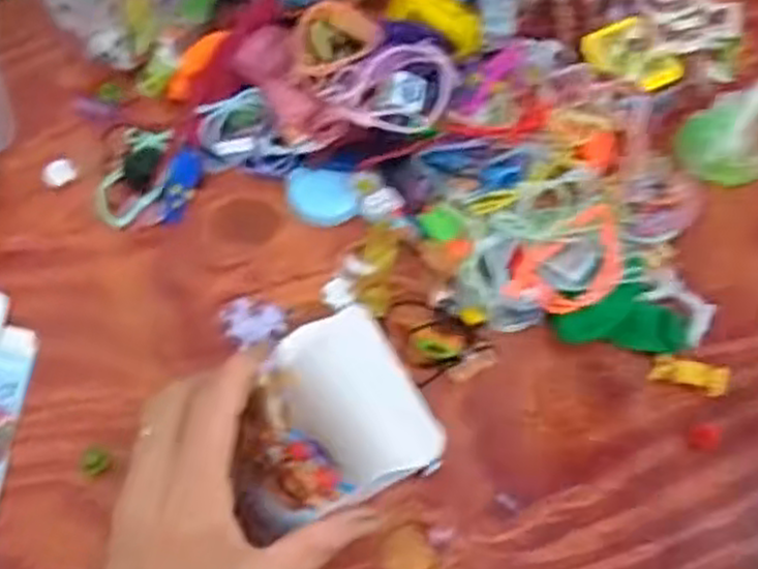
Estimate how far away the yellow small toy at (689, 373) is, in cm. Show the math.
Opposite edges: (651, 364), (729, 384)
Actual size ≈ 4.1 cm
Apparent size = √((729 − 651)² + (384 − 364)²) = 81 px
Focal length ≈ 760 px
Depth = focal length × actual size / apparent size = 760 × 4.1 / 81 = 38.5 cm
